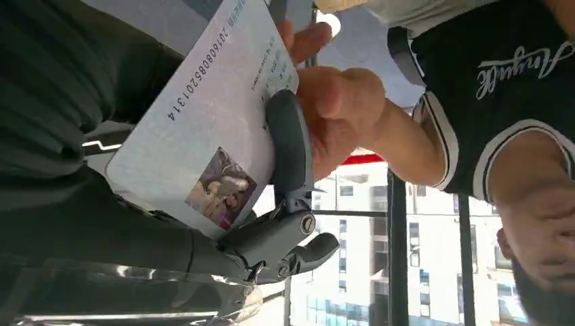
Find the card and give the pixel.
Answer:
(206, 130)

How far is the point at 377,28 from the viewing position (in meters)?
1.816
